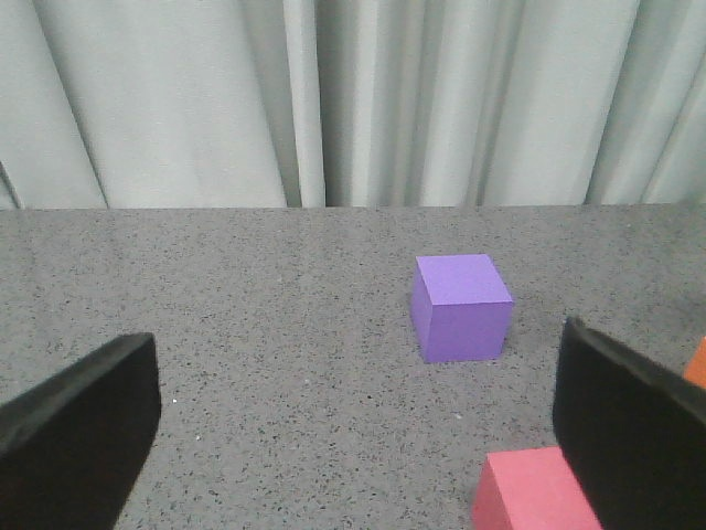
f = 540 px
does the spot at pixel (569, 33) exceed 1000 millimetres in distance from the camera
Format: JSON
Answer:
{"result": false}
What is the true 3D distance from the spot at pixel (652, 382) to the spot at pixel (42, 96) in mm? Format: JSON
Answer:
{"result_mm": 581}
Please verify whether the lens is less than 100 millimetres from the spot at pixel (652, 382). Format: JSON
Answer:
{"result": true}
